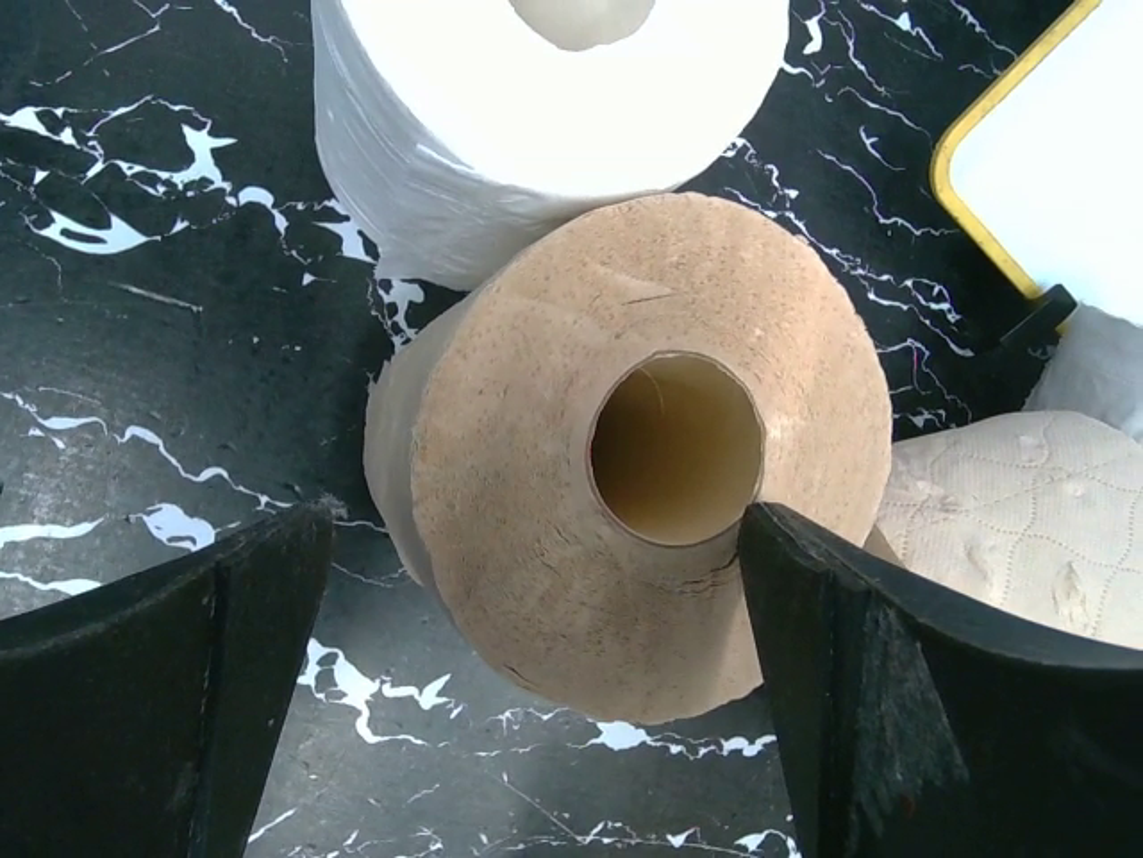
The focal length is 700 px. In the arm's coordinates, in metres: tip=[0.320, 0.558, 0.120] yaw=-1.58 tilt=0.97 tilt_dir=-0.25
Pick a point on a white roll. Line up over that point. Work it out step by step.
White roll: pixel (474, 133)
Spot straight below the gripper: (534, 514)
Offset right in the image ≈ -0.017 m
Offset up in the image ≈ 0.075 m
Image right, in the arm's axes = (cos(yaw), sin(yaw)) = (cos(-1.58), sin(-1.58)) = (-0.009, -1.000)
Image up, in the arm's axes = (-sin(yaw), cos(yaw)) = (1.000, -0.009)
Move = offset right × image right + offset up × image up = -0.017 × (-0.009, -1.000) + 0.075 × (1.000, -0.009) = (0.075, 0.016) m
Goal = tip + move = (0.320, 0.558) + (0.075, 0.016) = (0.395, 0.574) m
Length of the move = √(0.075² + 0.016²) = 0.077 m
Lined up already (within 0.02 m)? 0.077 ≥ 0.02, so no
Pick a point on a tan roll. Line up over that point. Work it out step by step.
Tan roll: pixel (665, 367)
Spot straight below the gripper: (534, 514)
Offset right in the image ≈ 0.027 m
Offset up in the image ≈ 0.031 m
Image right, in the arm's axes = (cos(yaw), sin(yaw)) = (cos(-1.58), sin(-1.58)) = (-0.009, -1.000)
Image up, in the arm's axes = (-sin(yaw), cos(yaw)) = (1.000, -0.009)
Move = offset right × image right + offset up × image up = 0.027 × (-0.009, -1.000) + 0.031 × (1.000, -0.009) = (0.031, -0.027) m
Goal = tip + move = (0.320, 0.558) + (0.031, -0.027) = (0.351, 0.531) m
Length of the move = √(0.031² + (-0.027)²) = 0.041 m
Lined up already (within 0.02 m)? 0.041 ≥ 0.02, so no
